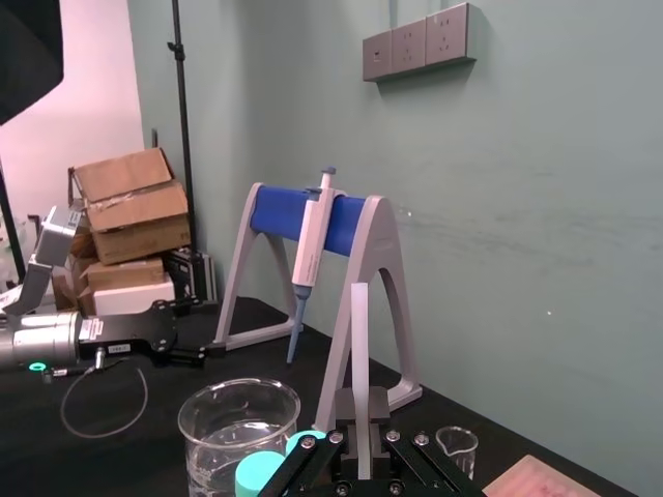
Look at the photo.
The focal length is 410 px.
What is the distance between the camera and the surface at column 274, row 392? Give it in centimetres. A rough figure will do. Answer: About 36 centimetres from the camera.
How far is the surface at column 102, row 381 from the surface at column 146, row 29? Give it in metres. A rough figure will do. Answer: That's roughly 2.15 metres.
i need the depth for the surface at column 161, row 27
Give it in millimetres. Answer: Approximately 1929 millimetres.
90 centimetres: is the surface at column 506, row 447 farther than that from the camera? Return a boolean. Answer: False
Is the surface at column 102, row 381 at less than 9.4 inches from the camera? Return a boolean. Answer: False
